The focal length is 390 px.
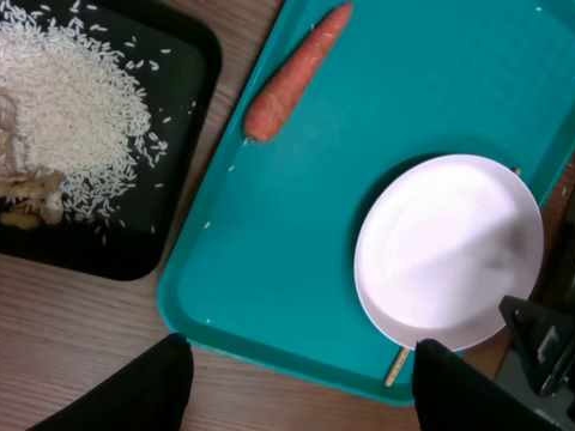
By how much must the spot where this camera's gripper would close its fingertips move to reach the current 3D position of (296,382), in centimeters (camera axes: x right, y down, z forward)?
(0.6, 12.8, 28.1)

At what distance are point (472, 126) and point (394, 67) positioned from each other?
0.310 feet

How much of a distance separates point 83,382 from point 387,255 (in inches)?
11.19

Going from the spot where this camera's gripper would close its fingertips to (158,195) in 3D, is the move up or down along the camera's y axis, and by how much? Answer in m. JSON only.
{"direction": "up", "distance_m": 0.049}

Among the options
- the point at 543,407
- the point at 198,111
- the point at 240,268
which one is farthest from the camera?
the point at 543,407

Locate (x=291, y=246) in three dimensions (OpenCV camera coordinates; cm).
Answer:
(0.4, 2.7, 34.3)

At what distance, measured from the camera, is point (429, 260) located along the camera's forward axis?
37.0 centimetres

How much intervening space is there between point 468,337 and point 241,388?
23.3cm

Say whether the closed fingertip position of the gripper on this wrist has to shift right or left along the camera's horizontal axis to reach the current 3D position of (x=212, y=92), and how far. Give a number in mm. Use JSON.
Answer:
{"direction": "left", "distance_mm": 55}

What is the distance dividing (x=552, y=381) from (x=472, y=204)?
16.2 centimetres

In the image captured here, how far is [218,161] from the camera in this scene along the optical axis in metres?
0.306

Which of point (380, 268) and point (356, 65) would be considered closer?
point (356, 65)

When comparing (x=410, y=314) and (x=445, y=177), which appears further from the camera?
(x=410, y=314)

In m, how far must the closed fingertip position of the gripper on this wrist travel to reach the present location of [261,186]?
0.238

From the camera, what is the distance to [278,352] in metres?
0.362

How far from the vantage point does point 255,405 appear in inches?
14.67

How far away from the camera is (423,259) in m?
0.367

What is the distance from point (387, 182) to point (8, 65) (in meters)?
0.296

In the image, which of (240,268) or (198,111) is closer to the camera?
(198,111)

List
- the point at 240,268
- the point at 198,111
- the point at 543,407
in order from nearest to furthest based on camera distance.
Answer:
the point at 198,111, the point at 240,268, the point at 543,407

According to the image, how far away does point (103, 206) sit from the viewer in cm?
30.1

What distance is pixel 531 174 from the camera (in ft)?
1.232

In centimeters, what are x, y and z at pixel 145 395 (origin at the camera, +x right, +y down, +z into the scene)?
(-2.5, 3.2, 7.0)

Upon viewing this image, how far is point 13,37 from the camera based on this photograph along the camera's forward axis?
0.871 ft

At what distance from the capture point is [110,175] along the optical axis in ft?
0.974

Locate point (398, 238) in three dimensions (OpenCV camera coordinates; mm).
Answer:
(102, 21, 352)

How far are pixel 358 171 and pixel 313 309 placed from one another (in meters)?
0.133
